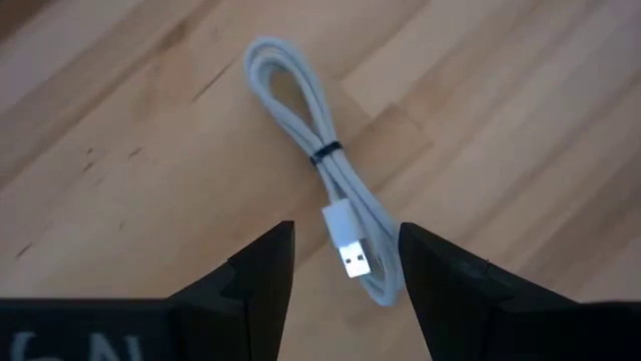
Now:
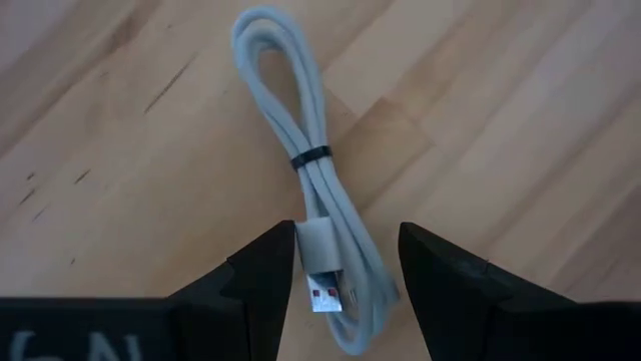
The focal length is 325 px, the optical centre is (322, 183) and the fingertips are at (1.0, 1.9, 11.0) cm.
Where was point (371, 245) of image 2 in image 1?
[387, 218]
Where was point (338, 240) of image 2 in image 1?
[358, 216]
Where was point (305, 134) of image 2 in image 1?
[318, 135]
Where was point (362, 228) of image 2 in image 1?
[377, 205]
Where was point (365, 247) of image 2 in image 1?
[382, 220]
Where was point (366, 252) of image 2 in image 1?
[384, 224]
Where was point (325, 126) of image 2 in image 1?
[333, 128]
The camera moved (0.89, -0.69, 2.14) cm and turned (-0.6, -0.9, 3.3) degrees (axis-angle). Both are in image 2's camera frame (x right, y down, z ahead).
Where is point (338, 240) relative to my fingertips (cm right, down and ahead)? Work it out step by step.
In image 1: (358, 216)
Lens distortion: small
Without the rotation = (358, 216) rotated by (0.6, 0.9, -3.3) degrees = (365, 210)
Parallax in y = 210 - 240 = -30 px
Pixels from centre = 210 - 183 = 27 px
Depth = (focal length * move down - pixels from centre * move ahead) / parallax = (325 * (-0.69) - 27 * 2.14) / (-30) = (-224.25 - 57.78) / (-30) = -282.03 / (-30) = 9.4 cm
Right of the camera = (x - centre x) * depth / focal length = (338 - 322) * 9.4 / 325 = 0.5 cm
Down from the camera = (y - centre y) * depth / focal length = (240 - 183) * 9.4 / 325 = 1.6 cm
From the fingertips = (right, down, depth) - fingertips = (0.5, 1.6, 9.4) - (1.0, 1.9, 11.0) = (-0.5, -0.3, -1.6) cm
Would the fingertips close on that exact spot? yes
